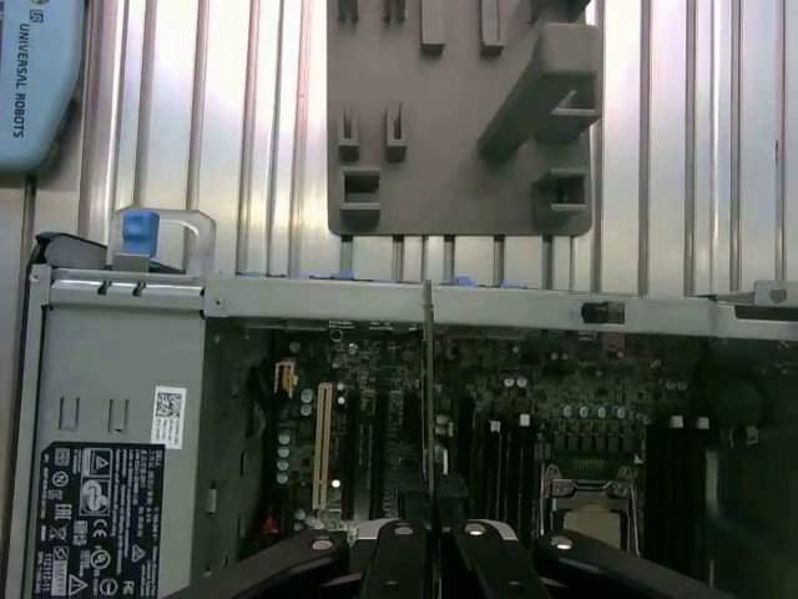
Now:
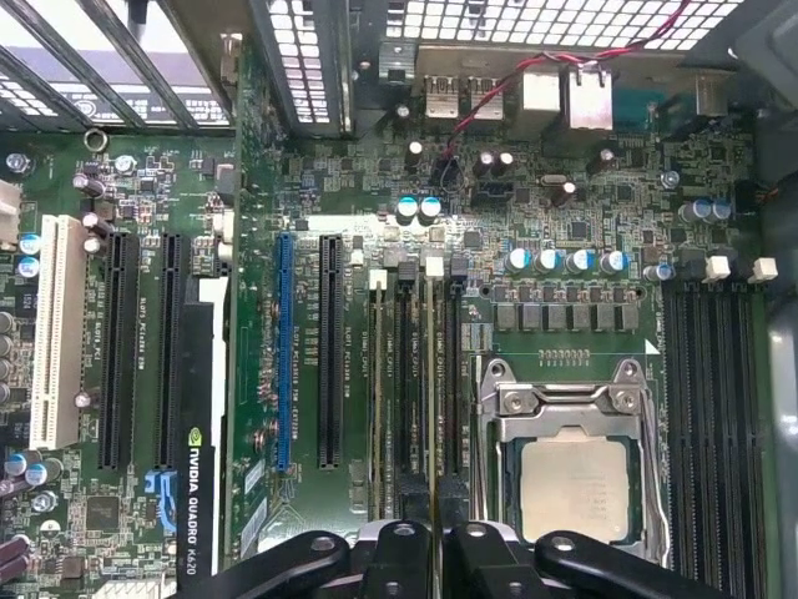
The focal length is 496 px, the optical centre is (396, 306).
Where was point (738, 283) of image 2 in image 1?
[689, 427]
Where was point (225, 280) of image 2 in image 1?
[445, 450]
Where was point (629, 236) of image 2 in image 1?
[629, 395]
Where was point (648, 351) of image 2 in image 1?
[636, 461]
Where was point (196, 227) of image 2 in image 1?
[390, 385]
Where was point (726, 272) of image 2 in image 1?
[681, 425]
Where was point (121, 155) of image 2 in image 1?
[350, 343]
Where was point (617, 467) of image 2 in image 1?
[615, 527]
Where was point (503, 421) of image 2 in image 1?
[554, 499]
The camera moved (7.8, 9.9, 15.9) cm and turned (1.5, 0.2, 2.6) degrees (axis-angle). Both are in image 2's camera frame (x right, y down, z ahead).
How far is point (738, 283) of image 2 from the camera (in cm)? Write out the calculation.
Match in image 1: (689, 427)
Lens distortion: small
Corrected for the turn = (689, 427) rotated by (-1.5, -0.2, -2.6) degrees = (694, 427)
Parallax in y = 427 - 283 = 144 px
Pixels from centre = 427 - 306 = 121 px
Depth = (focal length * move down - pixels from centre * move ahead) / parallax = (496 * 9.9 - 121 * 15.9) / 144 = (4910.4 - 1923.9) / 144 = 2986.5 / 144 = 20.7 cm
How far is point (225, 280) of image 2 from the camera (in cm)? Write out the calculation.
Match in image 1: (445, 450)
Lens distortion: small
Corrected for the turn = (445, 450) rotated by (-1.5, -0.2, -2.6) degrees = (450, 462)
Parallax in x = 450 - 225 = 225 px
Pixels from centre = 450 - 396 = 54 px
Depth = (focal length * move right - pixels from centre * move ahead) / parallax = (496 * 7.8 - 54 * 15.9) / 225 = (3868.8 - 858.6) / 225 = 3010.2 / 225 = 13.4 cm
